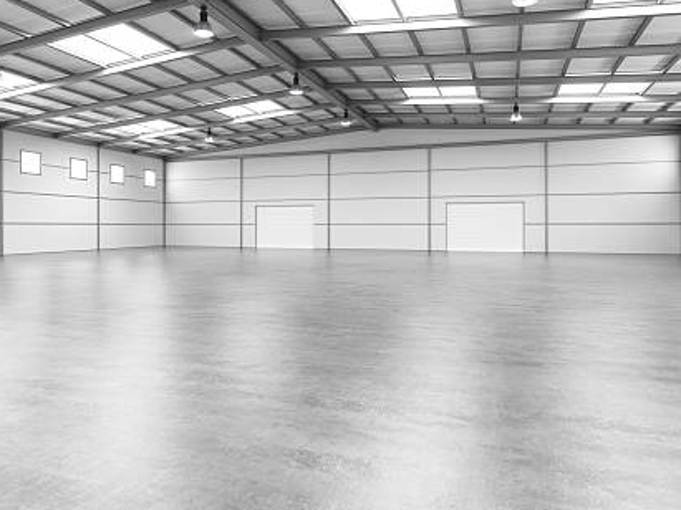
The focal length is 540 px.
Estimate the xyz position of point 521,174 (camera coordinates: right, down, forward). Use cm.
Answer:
(885, -401, 2705)

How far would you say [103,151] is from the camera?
28559 mm

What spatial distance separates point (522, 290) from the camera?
11.5 meters

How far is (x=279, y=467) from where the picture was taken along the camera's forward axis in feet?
10.4

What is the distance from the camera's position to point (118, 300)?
31.4ft

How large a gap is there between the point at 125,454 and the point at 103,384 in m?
1.51

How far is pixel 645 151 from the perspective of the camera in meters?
25.5

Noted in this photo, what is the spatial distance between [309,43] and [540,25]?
637 cm

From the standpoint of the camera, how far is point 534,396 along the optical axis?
4514 mm

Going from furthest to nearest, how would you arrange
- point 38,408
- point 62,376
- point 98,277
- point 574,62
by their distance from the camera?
1. point 574,62
2. point 98,277
3. point 62,376
4. point 38,408

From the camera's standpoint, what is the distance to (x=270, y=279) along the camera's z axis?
13.7 metres

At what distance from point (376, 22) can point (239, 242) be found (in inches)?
801

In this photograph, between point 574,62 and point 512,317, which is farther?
point 574,62

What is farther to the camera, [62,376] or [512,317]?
[512,317]

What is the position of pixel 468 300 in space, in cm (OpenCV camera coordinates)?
(228, 80, 999)

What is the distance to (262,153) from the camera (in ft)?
102

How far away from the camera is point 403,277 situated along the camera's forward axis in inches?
567

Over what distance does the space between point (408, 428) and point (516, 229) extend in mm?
24928

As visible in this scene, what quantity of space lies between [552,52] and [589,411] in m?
13.6

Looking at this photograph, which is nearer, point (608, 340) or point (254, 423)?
point (254, 423)

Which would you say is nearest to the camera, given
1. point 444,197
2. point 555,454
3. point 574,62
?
point 555,454

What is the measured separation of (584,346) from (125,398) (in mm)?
4854

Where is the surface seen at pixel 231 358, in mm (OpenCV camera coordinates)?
(-1129, 1052, 5578)
